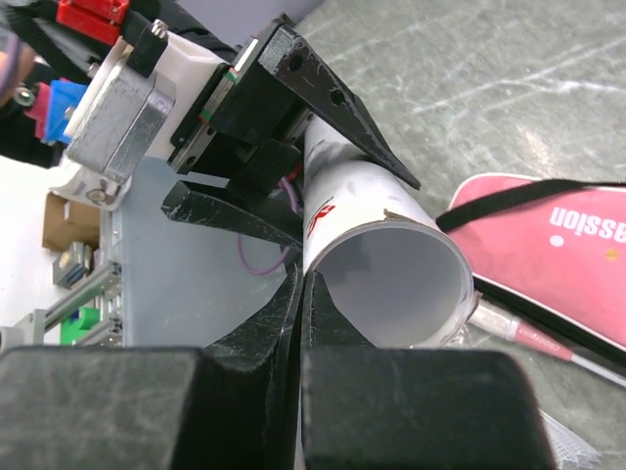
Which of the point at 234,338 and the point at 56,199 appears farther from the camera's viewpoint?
the point at 56,199

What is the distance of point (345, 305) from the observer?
0.174m

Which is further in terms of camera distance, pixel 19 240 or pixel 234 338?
pixel 19 240

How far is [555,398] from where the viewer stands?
1.052 feet

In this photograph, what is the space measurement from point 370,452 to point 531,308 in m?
0.337

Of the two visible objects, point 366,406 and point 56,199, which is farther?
point 56,199

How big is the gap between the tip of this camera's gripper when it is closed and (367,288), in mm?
37

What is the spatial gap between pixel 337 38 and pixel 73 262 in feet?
6.959

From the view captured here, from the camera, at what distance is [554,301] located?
1.008 ft

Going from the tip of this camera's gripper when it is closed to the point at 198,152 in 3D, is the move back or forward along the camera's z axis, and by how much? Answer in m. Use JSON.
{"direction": "forward", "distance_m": 0.054}

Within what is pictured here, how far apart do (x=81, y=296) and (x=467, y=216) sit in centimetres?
79.0

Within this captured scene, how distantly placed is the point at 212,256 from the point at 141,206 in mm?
280

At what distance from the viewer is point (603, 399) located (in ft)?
0.994

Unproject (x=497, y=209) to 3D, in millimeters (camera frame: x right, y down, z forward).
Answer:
(159, -22, 344)

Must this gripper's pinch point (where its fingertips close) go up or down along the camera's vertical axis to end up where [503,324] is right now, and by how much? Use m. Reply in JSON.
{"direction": "down", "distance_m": 0.062}

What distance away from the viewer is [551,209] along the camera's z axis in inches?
12.94

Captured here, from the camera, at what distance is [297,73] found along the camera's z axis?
0.182 m

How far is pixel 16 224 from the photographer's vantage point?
224.8 centimetres

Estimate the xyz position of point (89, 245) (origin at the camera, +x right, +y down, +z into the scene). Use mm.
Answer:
(-1354, 70, 2232)

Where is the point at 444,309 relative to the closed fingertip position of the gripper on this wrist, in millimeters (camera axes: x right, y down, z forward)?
(58, 14, 13)

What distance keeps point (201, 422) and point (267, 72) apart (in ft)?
0.596

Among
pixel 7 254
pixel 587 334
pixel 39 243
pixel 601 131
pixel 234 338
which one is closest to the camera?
pixel 234 338

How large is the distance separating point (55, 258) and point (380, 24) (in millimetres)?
2455

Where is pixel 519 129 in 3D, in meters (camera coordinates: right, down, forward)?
(0.209, -0.109, 0.400)

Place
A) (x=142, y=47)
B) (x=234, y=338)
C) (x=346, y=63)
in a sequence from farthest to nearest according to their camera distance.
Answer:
(x=346, y=63), (x=142, y=47), (x=234, y=338)

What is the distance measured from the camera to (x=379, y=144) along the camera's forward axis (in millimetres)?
223

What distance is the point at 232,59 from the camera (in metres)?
0.222
